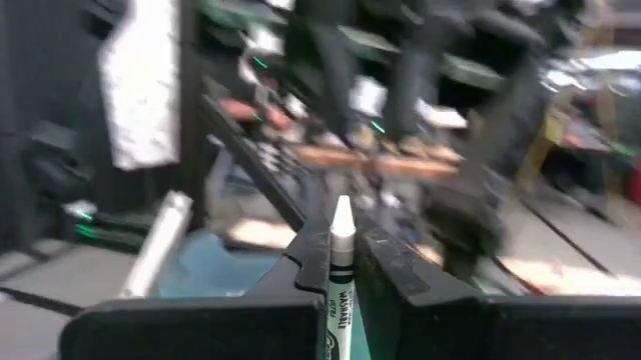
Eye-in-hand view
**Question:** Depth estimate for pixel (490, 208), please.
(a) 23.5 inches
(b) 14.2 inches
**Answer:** b

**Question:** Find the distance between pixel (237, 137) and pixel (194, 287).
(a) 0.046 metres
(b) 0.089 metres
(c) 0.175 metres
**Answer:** c

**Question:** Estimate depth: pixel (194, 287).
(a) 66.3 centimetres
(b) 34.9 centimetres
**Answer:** b

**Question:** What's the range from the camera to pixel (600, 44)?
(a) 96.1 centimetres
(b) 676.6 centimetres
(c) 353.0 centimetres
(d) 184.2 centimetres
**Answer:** c

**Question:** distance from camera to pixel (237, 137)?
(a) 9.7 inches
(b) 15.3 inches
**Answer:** b

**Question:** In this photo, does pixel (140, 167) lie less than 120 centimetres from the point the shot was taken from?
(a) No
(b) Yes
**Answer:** a

